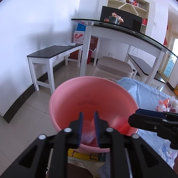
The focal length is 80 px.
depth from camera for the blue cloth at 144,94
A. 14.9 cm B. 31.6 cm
B. 31.6 cm

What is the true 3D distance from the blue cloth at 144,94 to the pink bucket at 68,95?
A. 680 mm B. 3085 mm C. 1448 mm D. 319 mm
D. 319 mm

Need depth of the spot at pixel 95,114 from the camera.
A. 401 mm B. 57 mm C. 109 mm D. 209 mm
C. 109 mm

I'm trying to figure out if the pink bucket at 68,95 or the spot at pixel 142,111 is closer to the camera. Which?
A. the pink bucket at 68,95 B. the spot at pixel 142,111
B. the spot at pixel 142,111

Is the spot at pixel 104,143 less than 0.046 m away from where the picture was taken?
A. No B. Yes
A. No

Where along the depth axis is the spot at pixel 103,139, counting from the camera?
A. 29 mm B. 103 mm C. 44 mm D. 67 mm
D. 67 mm

